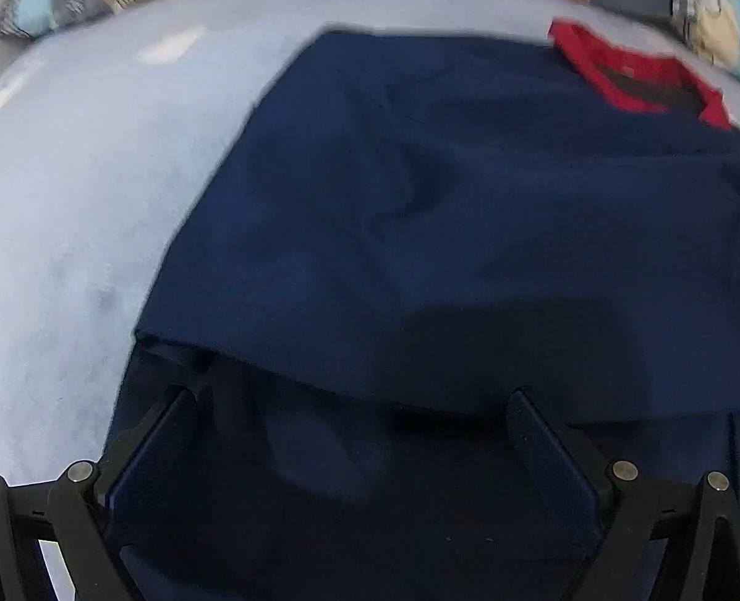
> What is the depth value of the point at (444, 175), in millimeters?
144 mm
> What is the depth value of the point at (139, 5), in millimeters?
386 mm
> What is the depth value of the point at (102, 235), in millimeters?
166 mm
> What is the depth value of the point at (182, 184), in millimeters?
179 mm
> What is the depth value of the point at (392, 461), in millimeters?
109 mm
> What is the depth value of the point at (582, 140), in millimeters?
167 mm
